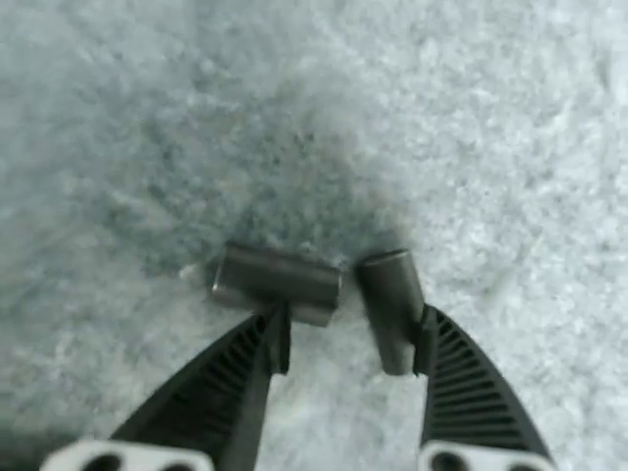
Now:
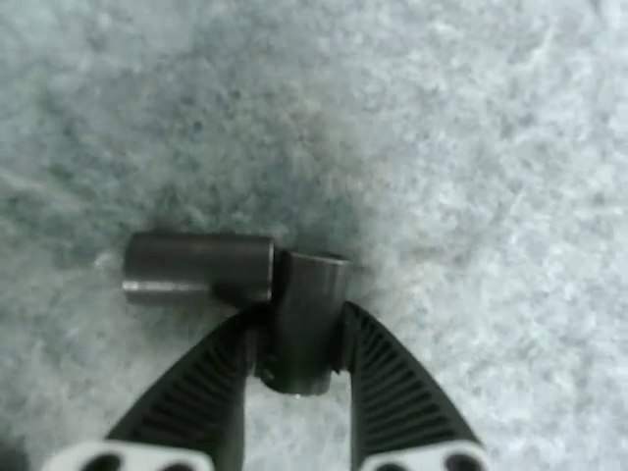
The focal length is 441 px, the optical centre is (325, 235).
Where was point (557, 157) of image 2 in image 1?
[571, 207]
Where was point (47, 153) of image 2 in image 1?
[146, 174]
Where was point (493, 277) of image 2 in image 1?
[515, 309]
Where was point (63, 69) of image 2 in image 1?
[167, 104]
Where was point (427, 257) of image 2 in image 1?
[459, 287]
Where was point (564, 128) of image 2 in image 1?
[578, 183]
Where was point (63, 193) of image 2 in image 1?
[156, 210]
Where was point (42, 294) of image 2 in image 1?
[127, 298]
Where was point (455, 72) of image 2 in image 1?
[490, 130]
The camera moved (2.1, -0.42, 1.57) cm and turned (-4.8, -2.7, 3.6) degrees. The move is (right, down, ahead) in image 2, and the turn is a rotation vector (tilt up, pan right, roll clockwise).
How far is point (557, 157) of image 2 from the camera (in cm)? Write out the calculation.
In image 1: (571, 207)
Lens distortion: small
With the camera's turn undone = (571, 207) rotated by (4.8, 2.7, -3.6) degrees = (598, 152)
Shift in x = 598 - 557 = 41 px
Pixels from centre = 598 - 325 = 273 px
Depth = (focal length * move right - pixels from centre * move ahead) / shift = (441 * 2.1 - 273 * 1.57) / 41 = (926.1 - 428.61) / 41 = 497.49 / 41 = 12.1 cm
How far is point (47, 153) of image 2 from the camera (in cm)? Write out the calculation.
In image 1: (146, 174)
Lens distortion: small
With the camera's turn undone = (146, 174) rotated by (4.8, 2.7, -3.6) degrees = (163, 148)
Shift in x = 163 - 47 = 116 px
Pixels from centre = 163 - 325 = -162 px
Depth = (focal length * move right - pixels from centre * move ahead) / shift = (441 * 2.1 - (-162) * 1.57) / 116 = (926.1 - (-254.34)) / 116 = 1180.44 / 116 = 10.2 cm
